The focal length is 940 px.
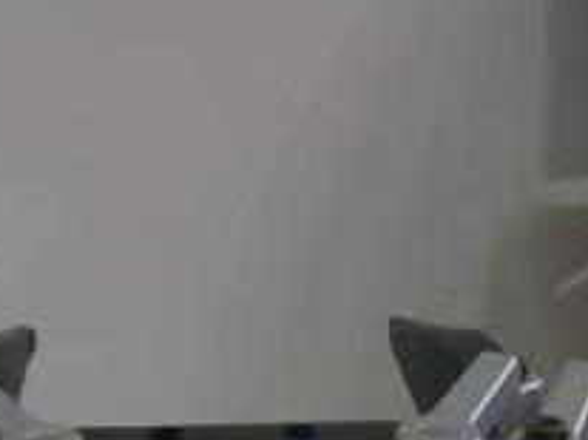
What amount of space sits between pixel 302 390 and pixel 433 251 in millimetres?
139

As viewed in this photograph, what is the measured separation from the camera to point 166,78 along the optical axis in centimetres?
61.7

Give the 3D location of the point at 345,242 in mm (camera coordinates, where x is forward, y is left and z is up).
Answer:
(669, -34, -15)

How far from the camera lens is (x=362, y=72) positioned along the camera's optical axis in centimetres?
67.2

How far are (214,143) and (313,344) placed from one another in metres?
0.156

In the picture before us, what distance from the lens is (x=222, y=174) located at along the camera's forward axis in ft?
2.080

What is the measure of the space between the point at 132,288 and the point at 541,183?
322 mm

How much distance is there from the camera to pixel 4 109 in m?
0.577

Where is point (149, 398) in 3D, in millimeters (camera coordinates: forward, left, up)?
(618, 96, -116)

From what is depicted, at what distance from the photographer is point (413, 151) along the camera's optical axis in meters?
0.689

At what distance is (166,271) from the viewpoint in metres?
0.621

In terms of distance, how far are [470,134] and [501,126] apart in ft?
0.091

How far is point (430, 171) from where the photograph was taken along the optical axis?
69.4 centimetres

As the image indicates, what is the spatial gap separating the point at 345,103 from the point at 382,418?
0.731ft

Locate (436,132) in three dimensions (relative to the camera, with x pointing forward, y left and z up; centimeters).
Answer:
(69.5, -10.2, 6.5)

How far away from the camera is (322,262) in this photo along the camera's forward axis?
0.663m

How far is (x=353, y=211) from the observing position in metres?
0.672
